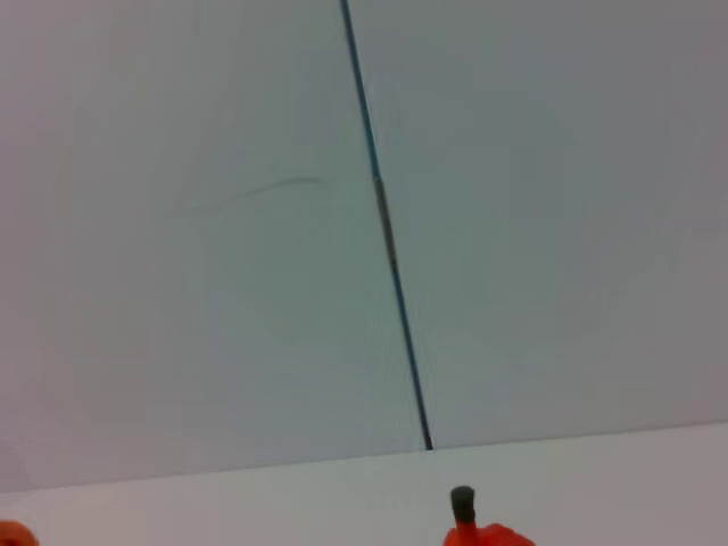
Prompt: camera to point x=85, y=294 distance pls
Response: About 0.571 m

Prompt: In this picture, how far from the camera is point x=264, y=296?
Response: About 0.545 m

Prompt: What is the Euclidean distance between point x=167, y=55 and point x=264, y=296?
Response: About 0.189 m

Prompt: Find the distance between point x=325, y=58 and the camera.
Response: About 0.462 m

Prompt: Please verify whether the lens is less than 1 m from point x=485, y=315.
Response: Yep

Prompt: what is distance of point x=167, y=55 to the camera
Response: About 0.480 m

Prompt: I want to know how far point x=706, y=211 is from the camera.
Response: About 0.465 m

